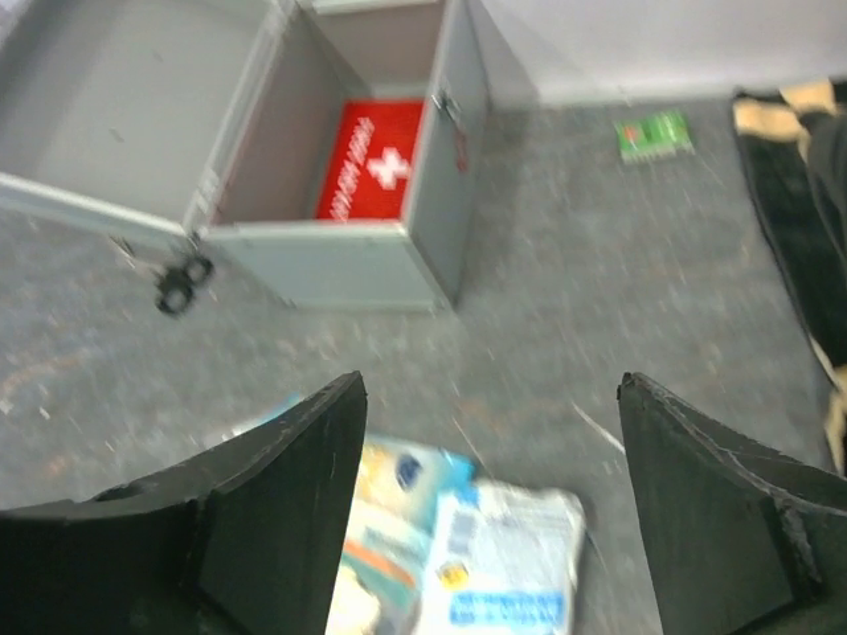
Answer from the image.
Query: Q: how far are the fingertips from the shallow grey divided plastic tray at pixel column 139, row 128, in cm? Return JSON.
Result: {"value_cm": 43.8}
